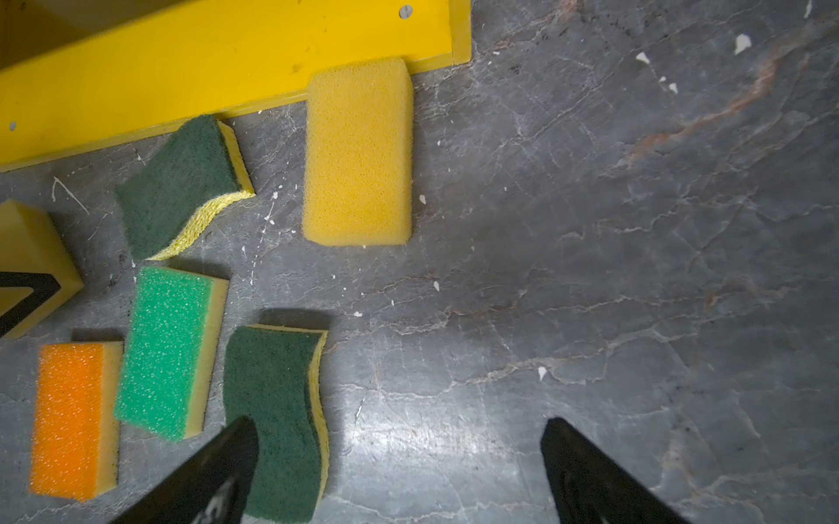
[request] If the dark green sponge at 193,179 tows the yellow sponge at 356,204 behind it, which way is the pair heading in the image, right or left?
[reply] left
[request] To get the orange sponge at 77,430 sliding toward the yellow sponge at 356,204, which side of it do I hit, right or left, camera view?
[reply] left
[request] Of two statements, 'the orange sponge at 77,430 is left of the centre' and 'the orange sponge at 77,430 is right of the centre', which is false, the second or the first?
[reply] the second
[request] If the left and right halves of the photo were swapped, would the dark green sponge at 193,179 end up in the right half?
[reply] yes
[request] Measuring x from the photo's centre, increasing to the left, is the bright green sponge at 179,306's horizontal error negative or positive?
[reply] positive
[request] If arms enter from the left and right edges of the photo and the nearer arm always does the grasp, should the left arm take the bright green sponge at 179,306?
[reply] yes
